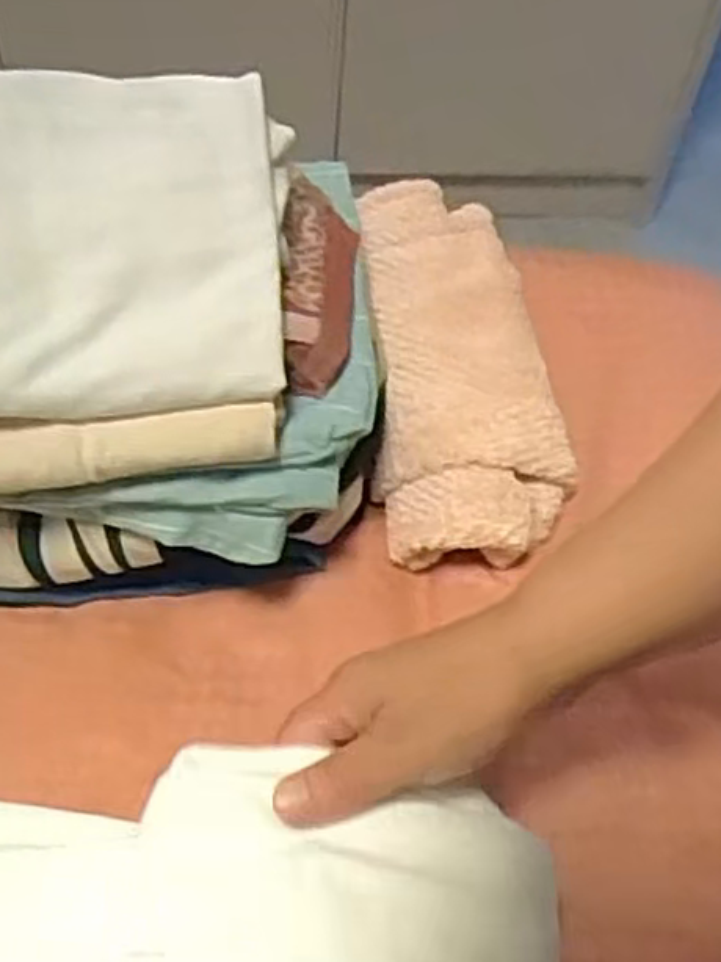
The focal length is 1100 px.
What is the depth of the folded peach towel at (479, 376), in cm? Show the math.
Edges: (406, 180), (425, 568)
Real size: about 22.5 cm
Apparent size = sqrt((425 - 406)^2 + (568 - 180)^2) = 388 px
Depth = focal length * real size / apparent size = 1100 * 22.5 / 388 = 63.8 cm
